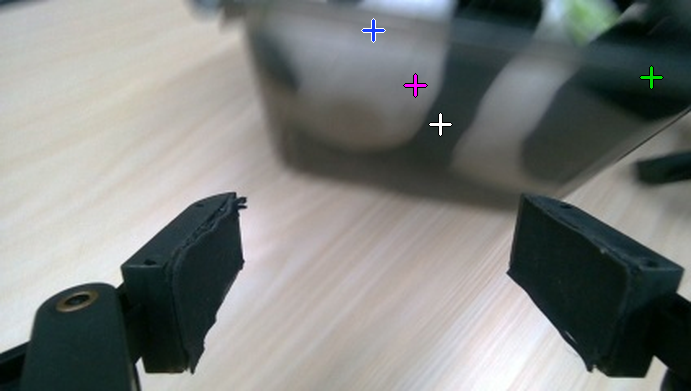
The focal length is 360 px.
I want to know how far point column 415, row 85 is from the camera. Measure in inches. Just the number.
6.2

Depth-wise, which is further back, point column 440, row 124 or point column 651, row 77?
point column 440, row 124

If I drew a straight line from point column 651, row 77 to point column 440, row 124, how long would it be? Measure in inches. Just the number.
3.2

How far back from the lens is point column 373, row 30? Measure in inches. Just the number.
5.4

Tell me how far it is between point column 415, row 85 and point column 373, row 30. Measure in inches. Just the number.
1.3

